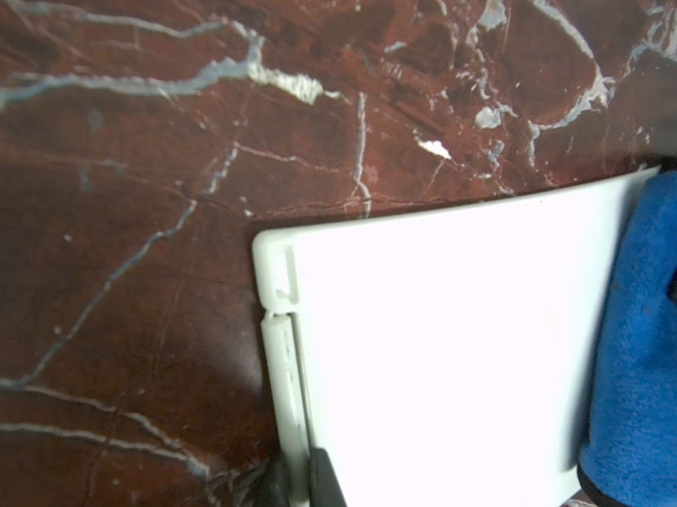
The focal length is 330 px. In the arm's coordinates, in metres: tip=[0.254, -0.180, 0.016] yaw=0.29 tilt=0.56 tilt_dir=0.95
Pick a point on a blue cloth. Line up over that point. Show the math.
Blue cloth: at (672, 367)
Where the gripper would land: (298, 463)
Gap right in the image ≈ 0.180 m
Gap up in the image ≈ 0.004 m
Image right, in the arm's axes = (cos(yaw), sin(yaw)) = (cos(0.29), sin(0.29)) = (0.958, 0.286)
Image up, in the arm's axes = (-sin(yaw), cos(yaw)) = (-0.286, 0.958)
Move = gap right * image right + gap up * image up = 0.180 * (0.958, 0.286) + 0.004 * (-0.286, 0.958) = (0.171, 0.055) m
Goal = tip + move = (0.254, -0.180) + (0.171, 0.055) = (0.425, -0.125) m
Length of the move = sqrt(0.171^2 + 0.055^2) = 0.180 m
Lined up before the move (within 0.02 m)? 0.180 >= 0.02, so no
